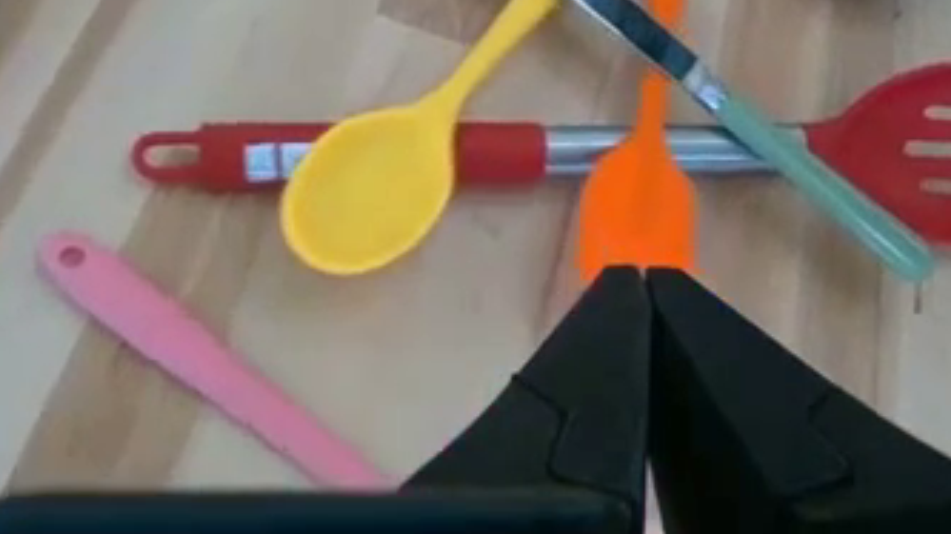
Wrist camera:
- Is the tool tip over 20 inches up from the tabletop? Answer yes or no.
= no
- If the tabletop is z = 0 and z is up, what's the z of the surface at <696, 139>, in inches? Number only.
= 0.6
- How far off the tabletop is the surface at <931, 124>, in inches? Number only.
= 0.9
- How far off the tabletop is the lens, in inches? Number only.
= 11.6
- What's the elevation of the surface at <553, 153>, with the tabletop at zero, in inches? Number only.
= 0.7
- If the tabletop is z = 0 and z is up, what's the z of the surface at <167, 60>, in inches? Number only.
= 0.0
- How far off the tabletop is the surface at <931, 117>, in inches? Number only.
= 0.9
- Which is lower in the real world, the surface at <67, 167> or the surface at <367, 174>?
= surface at <67, 167>
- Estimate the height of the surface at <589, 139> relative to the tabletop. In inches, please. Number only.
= 0.7
